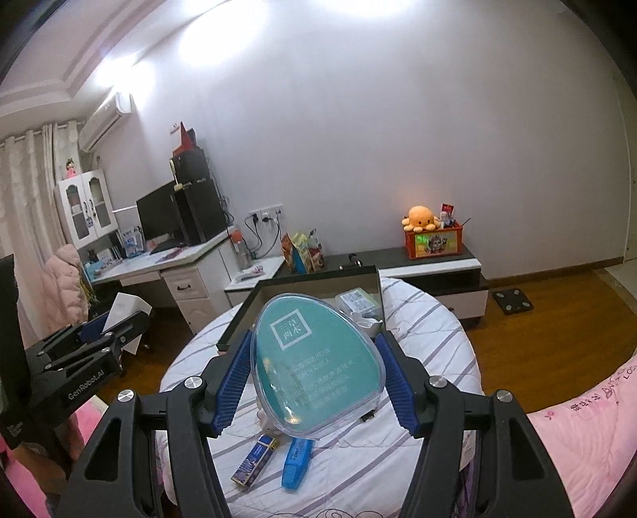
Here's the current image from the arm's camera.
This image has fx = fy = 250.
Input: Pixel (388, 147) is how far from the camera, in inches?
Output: 48.7 inches
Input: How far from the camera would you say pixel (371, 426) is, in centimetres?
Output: 25.0 centimetres
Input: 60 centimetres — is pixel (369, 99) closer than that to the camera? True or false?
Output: false
